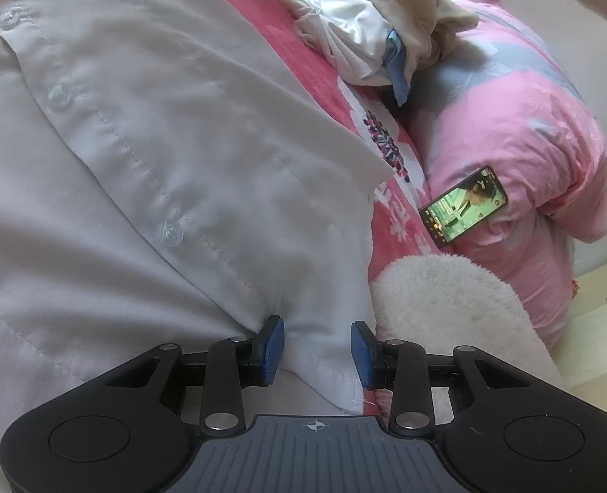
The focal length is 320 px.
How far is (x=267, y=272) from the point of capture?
150mm

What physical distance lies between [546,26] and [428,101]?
73.9 centimetres

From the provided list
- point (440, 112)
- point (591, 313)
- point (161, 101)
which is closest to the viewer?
point (161, 101)

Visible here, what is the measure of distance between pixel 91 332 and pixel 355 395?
13.0 centimetres

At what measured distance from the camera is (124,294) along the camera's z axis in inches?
3.72

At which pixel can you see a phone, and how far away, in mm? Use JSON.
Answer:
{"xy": [462, 203], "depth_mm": 475}

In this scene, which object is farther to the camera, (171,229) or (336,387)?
(336,387)

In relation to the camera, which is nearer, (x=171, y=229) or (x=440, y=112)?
(x=171, y=229)

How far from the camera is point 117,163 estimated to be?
0.11 metres

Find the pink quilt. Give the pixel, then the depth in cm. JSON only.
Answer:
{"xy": [509, 131], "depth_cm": 44.8}

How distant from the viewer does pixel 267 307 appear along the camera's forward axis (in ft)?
0.47

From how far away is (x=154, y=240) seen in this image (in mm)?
112

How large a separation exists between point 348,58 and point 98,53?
0.40 meters

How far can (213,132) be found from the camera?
15.5 cm

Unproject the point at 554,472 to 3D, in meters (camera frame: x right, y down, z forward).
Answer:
(0.047, 0.043, 0.035)

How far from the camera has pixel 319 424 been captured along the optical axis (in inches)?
2.52

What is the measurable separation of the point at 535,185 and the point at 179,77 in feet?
1.83

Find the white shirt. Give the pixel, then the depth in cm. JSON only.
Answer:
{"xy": [143, 162], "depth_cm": 11.5}

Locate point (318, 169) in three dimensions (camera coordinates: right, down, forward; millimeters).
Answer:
(10, -53, 216)

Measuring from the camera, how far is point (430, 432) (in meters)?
0.06
